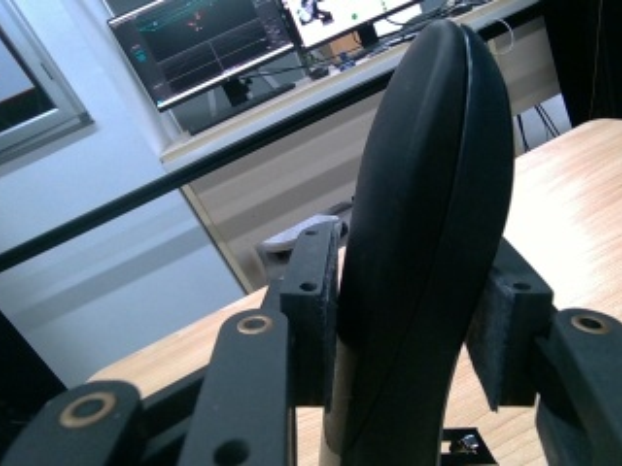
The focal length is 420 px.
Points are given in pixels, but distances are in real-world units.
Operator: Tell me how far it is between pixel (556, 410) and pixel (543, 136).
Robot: Approx. 1.91 metres
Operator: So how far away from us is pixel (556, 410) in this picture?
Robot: Approx. 0.07 metres
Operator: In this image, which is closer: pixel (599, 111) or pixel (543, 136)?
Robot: Pixel (599, 111)
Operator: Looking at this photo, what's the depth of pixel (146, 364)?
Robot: Approx. 0.54 metres
